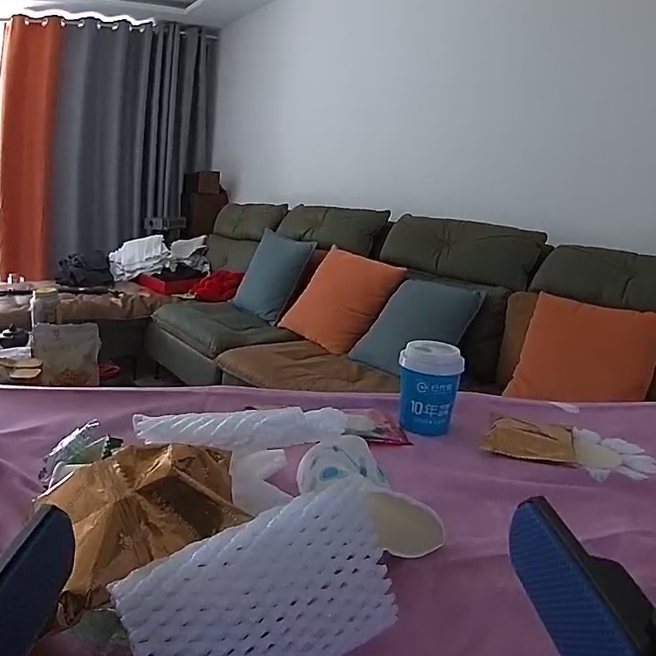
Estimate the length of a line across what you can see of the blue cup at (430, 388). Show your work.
Real span ≈ 5.1 cm
Edge pixels: (401, 383), (456, 394)
Span in the image = √((456 - 401)² + (394 - 383)²) = 56 px
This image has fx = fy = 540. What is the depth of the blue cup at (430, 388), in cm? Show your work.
Depth = focal length · real span / span in the image = 540 · 5.1 / 56 = 49.2 cm
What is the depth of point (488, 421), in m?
0.491
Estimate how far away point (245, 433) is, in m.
0.295
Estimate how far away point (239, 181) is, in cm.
347.5
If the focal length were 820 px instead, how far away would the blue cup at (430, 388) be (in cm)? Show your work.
Depth = focal length · real span / span in the image = 820 · 5.1 / 56 = 74.7 cm
